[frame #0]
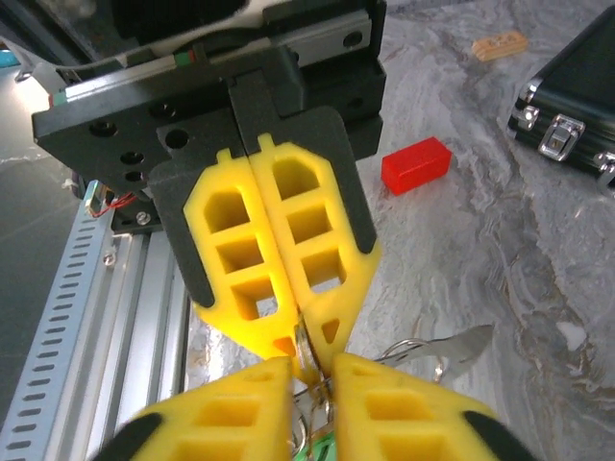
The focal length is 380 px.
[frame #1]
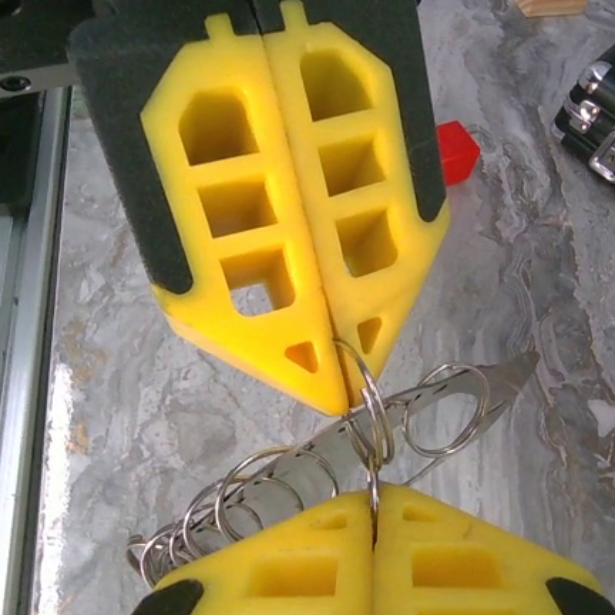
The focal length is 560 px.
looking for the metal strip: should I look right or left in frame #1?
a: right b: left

a

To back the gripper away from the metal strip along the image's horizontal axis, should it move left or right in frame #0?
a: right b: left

a

